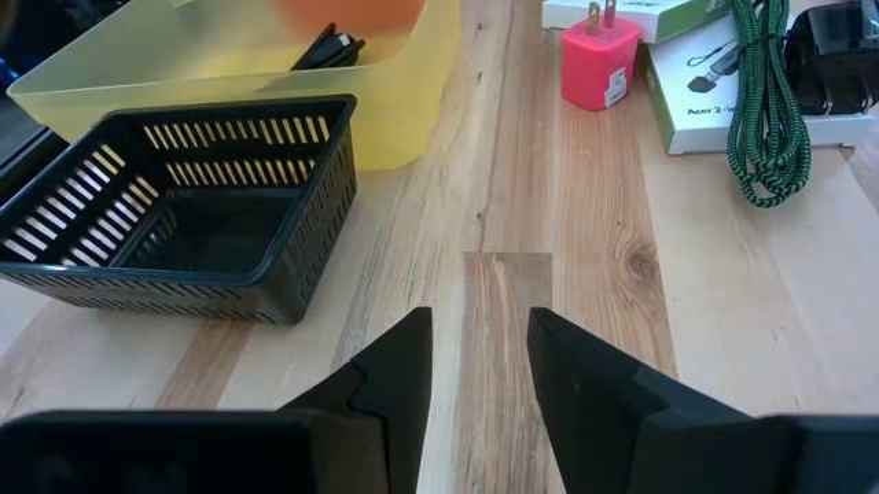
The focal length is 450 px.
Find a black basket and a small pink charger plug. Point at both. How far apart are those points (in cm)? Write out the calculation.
Black basket: pixel (179, 220), depth ≈ 25.7 cm
Small pink charger plug: pixel (599, 43), depth ≈ 23.4 cm
Gap in the image plane ≈ 25.4 cm
Depth gap = 25.7 − 23.4 = 2.3 cm
Total distance = √(gap in the image plane² + depth gap²) = √(25.4² + 2.3²) = 25.5 cm
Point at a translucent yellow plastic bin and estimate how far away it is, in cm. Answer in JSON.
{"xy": [179, 52], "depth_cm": 37.6}
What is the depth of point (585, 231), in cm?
20.5
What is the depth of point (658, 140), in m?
0.235
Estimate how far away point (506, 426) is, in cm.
15.5
